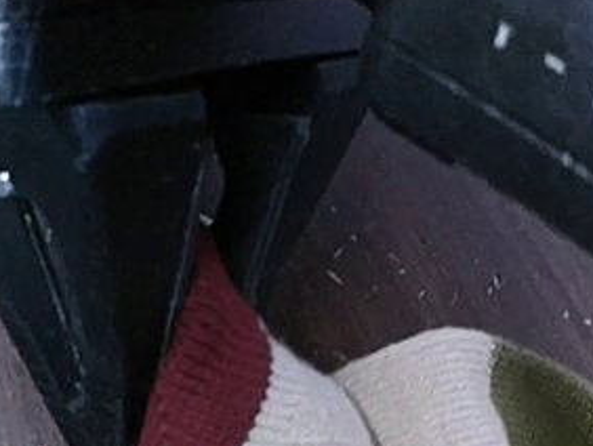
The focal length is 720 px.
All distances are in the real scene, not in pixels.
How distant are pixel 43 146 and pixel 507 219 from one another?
0.471ft

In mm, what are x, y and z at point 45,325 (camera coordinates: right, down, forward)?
(-37, 15, 101)

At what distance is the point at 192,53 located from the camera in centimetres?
8.5

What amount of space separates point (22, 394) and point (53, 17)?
101 millimetres

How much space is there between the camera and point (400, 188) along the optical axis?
0.190 m

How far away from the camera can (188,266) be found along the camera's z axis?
101mm

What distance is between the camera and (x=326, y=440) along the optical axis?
0.107m

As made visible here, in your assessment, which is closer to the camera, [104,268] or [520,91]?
[520,91]

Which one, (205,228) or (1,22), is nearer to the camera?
(1,22)

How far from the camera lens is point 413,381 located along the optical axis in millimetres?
136

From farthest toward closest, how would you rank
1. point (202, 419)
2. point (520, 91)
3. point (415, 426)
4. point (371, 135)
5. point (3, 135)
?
point (371, 135)
point (415, 426)
point (202, 419)
point (3, 135)
point (520, 91)

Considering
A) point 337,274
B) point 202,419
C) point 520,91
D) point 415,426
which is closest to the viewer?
point 520,91

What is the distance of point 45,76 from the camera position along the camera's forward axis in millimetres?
70

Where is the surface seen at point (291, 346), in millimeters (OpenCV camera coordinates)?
(-1, 28, 161)

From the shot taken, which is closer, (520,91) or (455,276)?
(520,91)

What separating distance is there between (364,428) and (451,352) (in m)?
0.030

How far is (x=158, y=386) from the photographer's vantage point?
0.104 m

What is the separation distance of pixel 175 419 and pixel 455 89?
0.223ft

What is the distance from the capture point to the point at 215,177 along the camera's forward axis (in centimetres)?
9.8

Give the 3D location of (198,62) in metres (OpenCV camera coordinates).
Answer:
(-0.012, -0.020, 0.086)

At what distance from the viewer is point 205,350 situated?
105mm

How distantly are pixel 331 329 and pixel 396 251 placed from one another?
0.028m

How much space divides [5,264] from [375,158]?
117 millimetres
